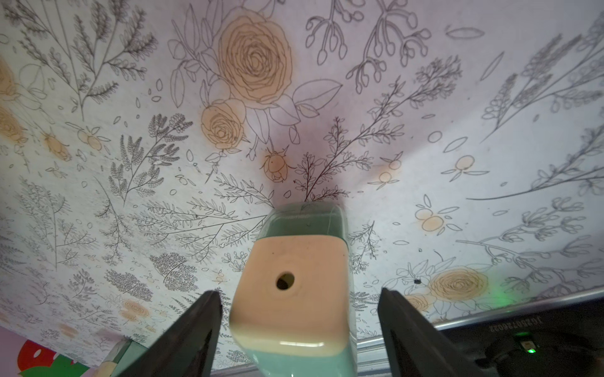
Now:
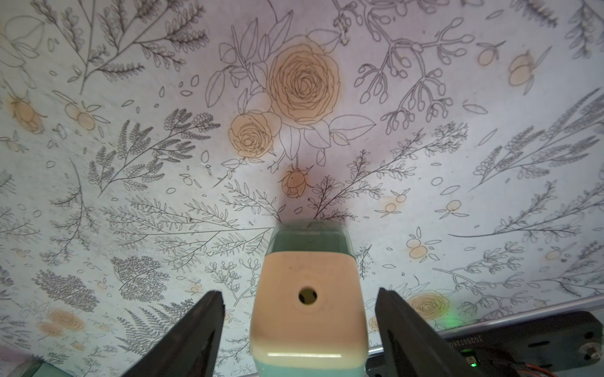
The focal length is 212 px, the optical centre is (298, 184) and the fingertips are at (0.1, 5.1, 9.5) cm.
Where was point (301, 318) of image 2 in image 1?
[275, 305]
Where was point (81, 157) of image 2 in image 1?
[101, 174]
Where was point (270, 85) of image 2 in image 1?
[223, 70]
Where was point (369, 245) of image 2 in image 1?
[372, 222]
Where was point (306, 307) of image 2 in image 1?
[281, 293]
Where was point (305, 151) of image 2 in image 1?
[277, 132]
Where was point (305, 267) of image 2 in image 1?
[287, 252]
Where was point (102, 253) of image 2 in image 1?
[141, 253]
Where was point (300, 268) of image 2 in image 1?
[282, 253]
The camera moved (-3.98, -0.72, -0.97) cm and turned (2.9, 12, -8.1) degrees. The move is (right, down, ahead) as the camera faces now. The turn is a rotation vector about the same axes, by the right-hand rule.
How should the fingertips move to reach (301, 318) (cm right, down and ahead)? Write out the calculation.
Match in image 1: (275, 305)
Lens distortion: small
Without the rotation = (275, 305) rotated by (-2.9, -12, 8.1) degrees = (207, 319)
Parallax in x = 207 - 301 = -94 px
Pixels from centre = 207 - 298 = -91 px
Depth = (focal length · move right - pixels from centre · move ahead) / parallax = (212 · (-3.98) - (-91) · (-0.97)) / (-94) = (-843.76 - 88.27) / (-94) = -932.03 / (-94) = 9.9 cm
Right of the camera ≈ 0.2 cm
Down from the camera ≈ 5.8 cm
Offset = (right, down, depth) - fingertips = (0.2, 5.8, 9.9) - (0.1, 5.1, 9.5) = (0.1, 0.7, 0.4) cm
Between the fingers? yes
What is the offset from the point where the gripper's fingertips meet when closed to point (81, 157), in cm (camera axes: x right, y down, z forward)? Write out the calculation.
Match in image 1: (101, 174)
Lens distortion: small
Without the rotation = (101, 174) rotated by (-2.9, -12, 8.1) degrees = (2, 145)
Parallax in x = 2 - 81 = -79 px
Pixels from centre = 2 - 298 = -296 px
Depth = (focal length · move right - pixels from centre · move ahead) / parallax = (212 · (-3.98) - (-296) · (-0.97)) / (-79) = (-843.76 - 287.12) / (-79) = -1130.88 / (-79) = 14.3 cm
Right of the camera = (x - centre x) · depth / focal length = (81 - 298) · 14.3 / 212 = -14.6 cm
Down from the camera = (y - centre y) · depth / focal length = (157 - 184) · 14.3 / 212 = -1.8 cm
Offset = (right, down, depth) - fingertips = (-14.6, -1.8, 14.3) - (0.1, 5.1, 9.5) = (-14.7, -6.9, 4.8) cm
Between the fingers? no
